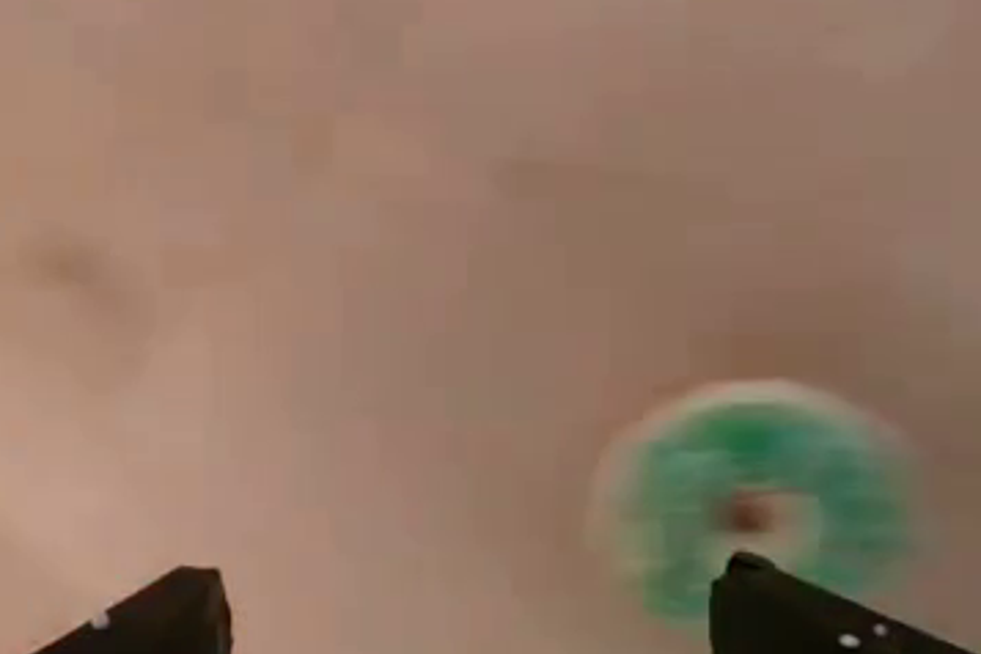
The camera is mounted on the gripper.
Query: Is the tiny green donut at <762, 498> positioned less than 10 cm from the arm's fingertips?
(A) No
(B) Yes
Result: B
